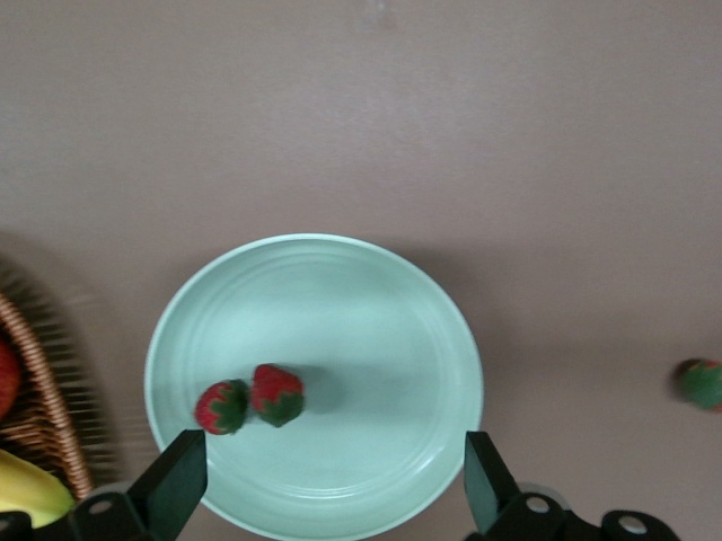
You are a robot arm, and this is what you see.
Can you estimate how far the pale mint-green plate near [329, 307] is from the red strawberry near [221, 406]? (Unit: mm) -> Estimated: 84 millimetres.
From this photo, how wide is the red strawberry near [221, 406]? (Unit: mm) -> Probably around 29 millimetres.
